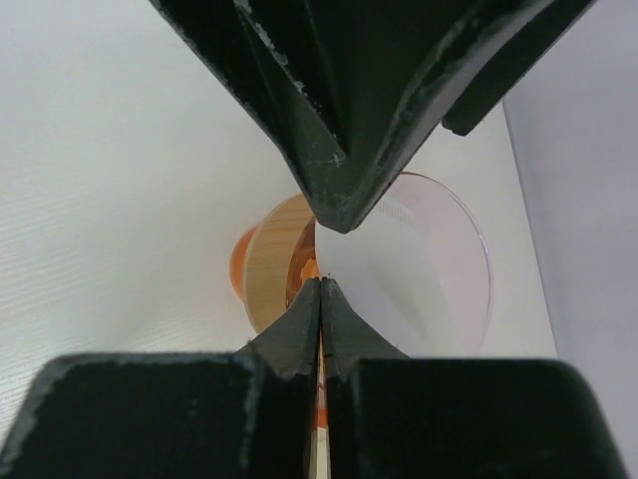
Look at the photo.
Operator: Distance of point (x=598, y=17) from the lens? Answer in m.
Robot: It's about 0.393m away.
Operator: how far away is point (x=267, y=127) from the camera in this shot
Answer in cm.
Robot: It's about 9.3cm away.
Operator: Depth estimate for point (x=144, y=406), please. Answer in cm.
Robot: It's roughly 3.1cm from the lens.
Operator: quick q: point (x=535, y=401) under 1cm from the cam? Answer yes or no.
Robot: no
